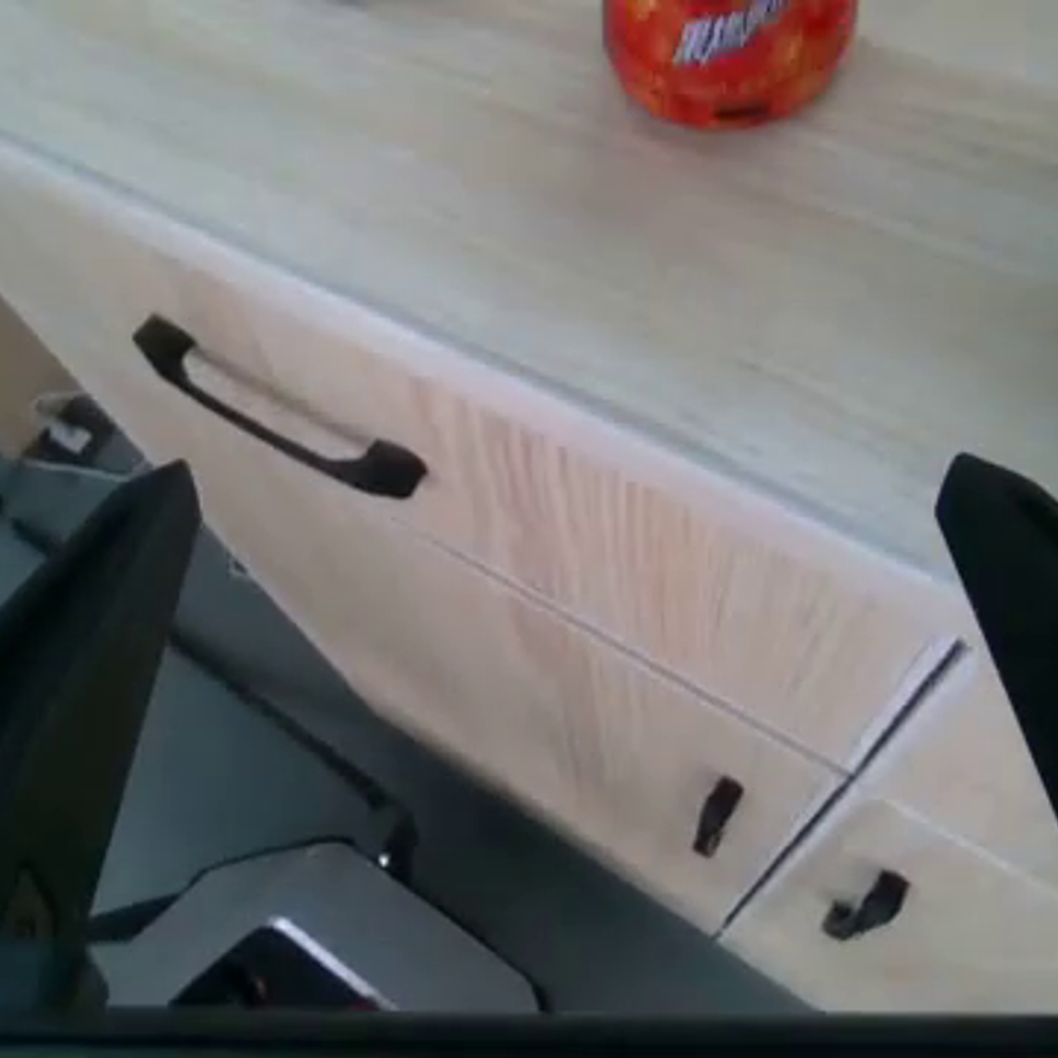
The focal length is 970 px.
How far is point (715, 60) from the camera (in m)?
0.237
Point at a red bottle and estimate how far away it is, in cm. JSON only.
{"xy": [721, 60], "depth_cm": 23.7}
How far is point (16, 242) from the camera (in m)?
0.412
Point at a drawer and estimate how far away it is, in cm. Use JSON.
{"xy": [774, 627], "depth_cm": 27.1}
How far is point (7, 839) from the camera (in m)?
0.075
